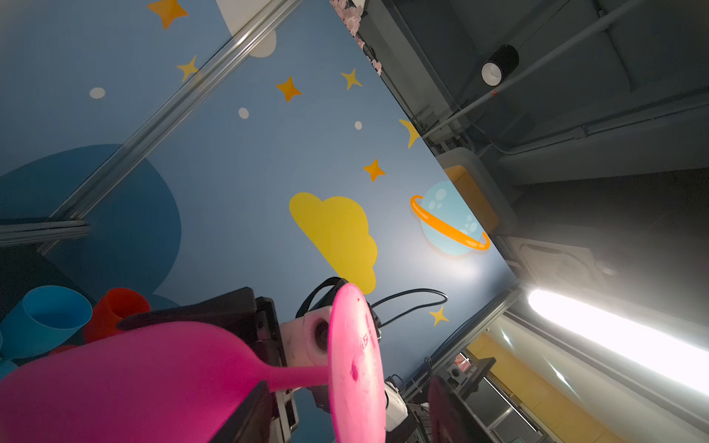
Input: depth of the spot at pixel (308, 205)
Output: 717 mm.
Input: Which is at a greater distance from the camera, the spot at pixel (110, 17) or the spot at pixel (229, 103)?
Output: The spot at pixel (229, 103).
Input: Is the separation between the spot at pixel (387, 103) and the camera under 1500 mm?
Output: Yes.
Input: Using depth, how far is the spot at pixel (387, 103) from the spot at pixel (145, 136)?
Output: 625 mm.
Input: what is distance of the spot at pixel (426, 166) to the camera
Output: 746 mm.
